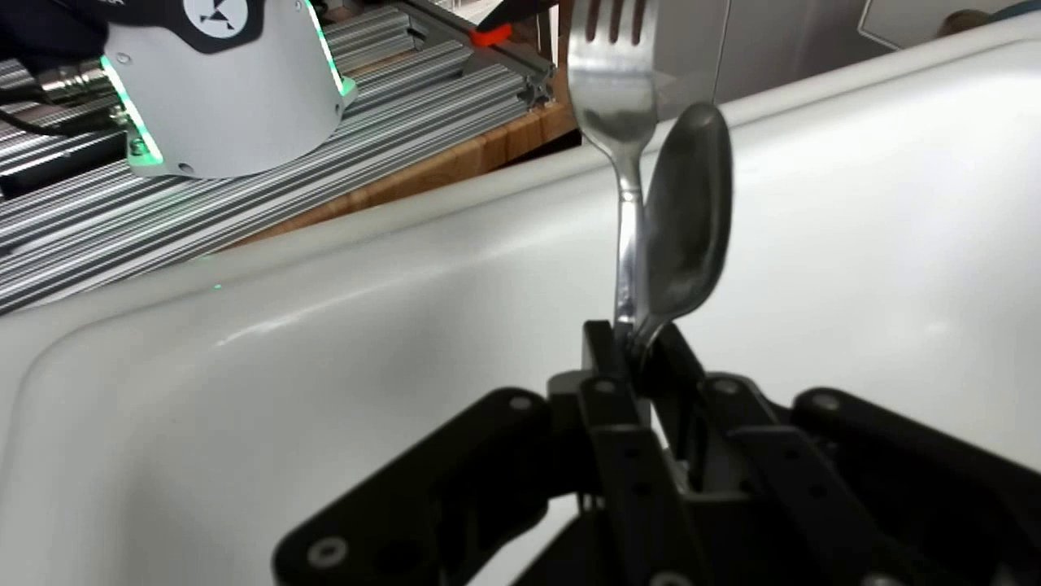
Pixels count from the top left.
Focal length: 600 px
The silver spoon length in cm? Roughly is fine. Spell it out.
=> five centimetres
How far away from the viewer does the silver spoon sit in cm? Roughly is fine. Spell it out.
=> fifteen centimetres
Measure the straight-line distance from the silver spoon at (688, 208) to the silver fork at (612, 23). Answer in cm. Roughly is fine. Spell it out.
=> six centimetres
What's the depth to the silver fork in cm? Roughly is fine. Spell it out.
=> sixteen centimetres
